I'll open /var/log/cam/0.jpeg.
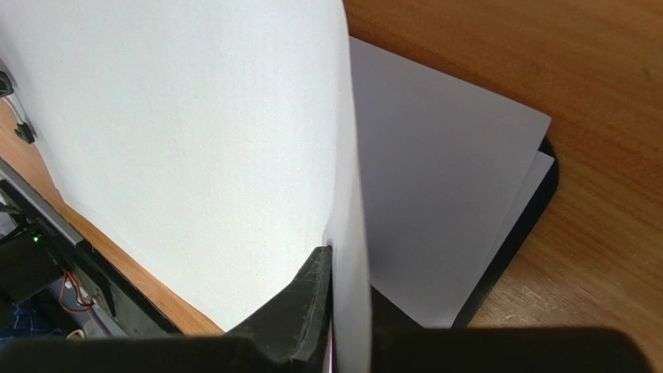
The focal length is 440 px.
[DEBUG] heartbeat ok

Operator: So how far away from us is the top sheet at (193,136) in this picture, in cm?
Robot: ~17.4 cm
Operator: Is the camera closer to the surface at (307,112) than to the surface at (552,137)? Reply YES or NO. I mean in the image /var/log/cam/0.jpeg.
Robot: NO
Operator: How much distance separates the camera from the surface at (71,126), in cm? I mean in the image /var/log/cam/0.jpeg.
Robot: ~25.3 cm
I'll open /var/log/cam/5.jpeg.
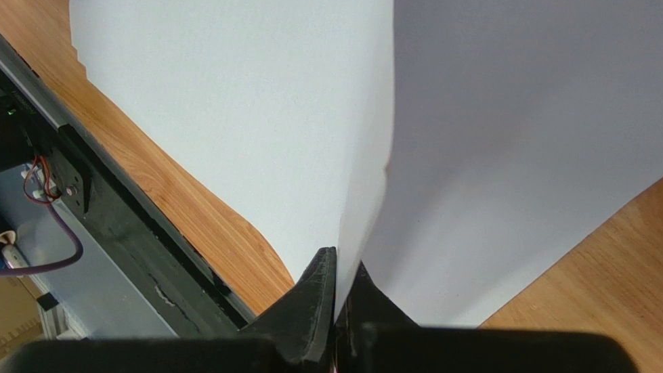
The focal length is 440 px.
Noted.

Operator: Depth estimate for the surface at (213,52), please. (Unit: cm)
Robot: ~23.3 cm
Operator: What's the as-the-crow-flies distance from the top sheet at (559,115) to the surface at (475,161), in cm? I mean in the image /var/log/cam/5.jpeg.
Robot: ~3.4 cm
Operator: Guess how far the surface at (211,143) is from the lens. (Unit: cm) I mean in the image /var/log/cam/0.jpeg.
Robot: ~16.8 cm
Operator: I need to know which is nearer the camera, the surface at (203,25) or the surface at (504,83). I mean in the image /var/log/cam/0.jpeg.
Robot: the surface at (504,83)
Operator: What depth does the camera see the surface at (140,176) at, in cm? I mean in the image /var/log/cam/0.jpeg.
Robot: ~23.1 cm
